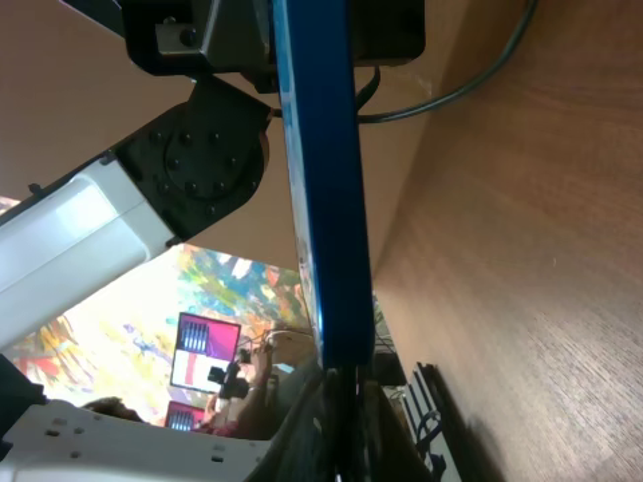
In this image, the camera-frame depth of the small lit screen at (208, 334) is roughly 267 centimetres.
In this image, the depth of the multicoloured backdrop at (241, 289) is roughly 273 centimetres.
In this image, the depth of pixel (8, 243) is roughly 24 centimetres.
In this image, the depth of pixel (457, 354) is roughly 48 centimetres.
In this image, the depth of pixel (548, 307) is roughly 35 centimetres.
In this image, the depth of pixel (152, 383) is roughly 287 centimetres.
